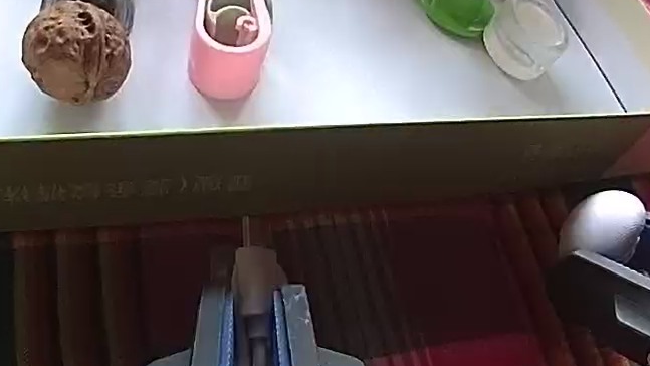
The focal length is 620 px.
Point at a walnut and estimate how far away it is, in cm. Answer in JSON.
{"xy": [73, 46], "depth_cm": 14.5}
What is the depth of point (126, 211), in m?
0.139
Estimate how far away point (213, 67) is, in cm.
16.6
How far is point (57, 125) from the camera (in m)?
0.159
